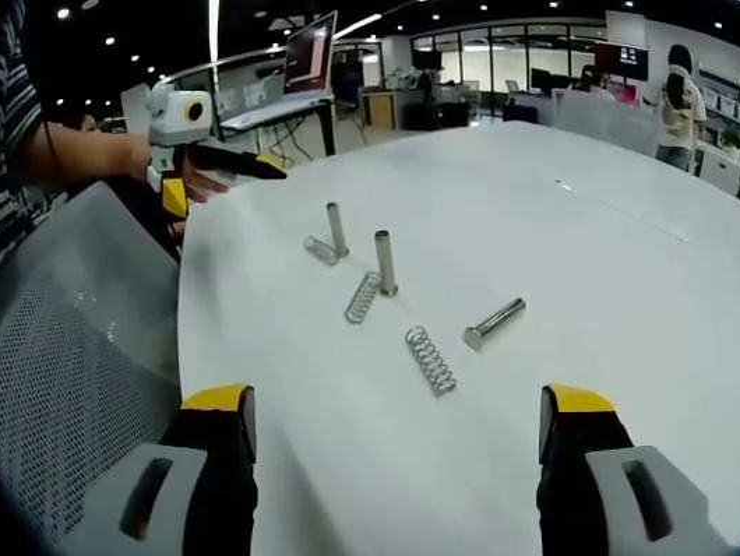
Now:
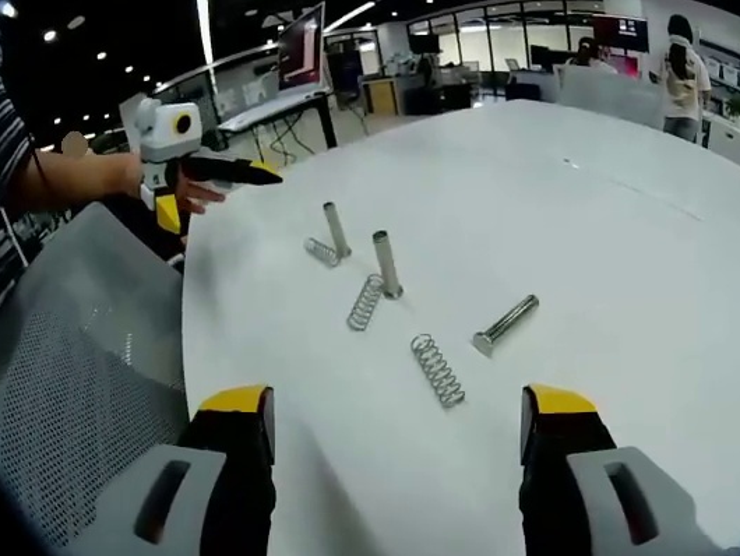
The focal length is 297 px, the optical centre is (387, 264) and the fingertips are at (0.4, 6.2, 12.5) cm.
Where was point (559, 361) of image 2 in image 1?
[543, 358]
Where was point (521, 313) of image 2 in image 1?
[509, 313]
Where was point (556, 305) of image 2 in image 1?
[542, 309]
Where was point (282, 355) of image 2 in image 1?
[276, 349]
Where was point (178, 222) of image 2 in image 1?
[184, 206]
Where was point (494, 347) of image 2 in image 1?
[484, 342]
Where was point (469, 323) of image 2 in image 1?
[460, 320]
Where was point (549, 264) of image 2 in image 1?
[537, 273]
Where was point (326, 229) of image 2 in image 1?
[326, 228]
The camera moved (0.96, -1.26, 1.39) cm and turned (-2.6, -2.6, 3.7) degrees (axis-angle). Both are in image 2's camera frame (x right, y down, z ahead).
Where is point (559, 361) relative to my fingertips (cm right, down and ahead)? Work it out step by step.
Same point in image 1: (543, 358)
Lens distortion: too large to triangulate
Depth ≈ 16.1 cm
Right of the camera ≈ 11.1 cm
Down from the camera ≈ 6.2 cm
Offset = (right, down, depth) − fingertips = (11.1, 6.2, 16.1) − (0.4, 6.2, 12.5) = (10.7, 0.0, 3.6) cm
Is that point where the fingertips would close? no
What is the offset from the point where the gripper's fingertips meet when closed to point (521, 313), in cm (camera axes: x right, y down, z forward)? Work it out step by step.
Same point in image 1: (509, 313)
Lens distortion: small
Without the rotation = (509, 313) rotated by (2.6, 2.6, -3.7) degrees = (527, 292)
Shift in y = 292 − 313 = -21 px
Pixels from centre = 292 − 264 = 28 px
Depth = (focal length × move down − pixels from centre × move ahead) ÷ shift = (297 × (-1.26) − 28 × 1.39) ÷ (-21) = (-374.22 − 38.92) ÷ (-21) = -413.14 ÷ (-21) = 19.7 cm
Right of the camera ≈ 9.7 cm
Down from the camera ≈ 3.5 cm
Offset = (right, down, depth) − fingertips = (9.7, 3.5, 19.7) − (0.4, 6.2, 12.5) = (9.3, -2.7, 7.2) cm
Is that point where the fingertips would close? no
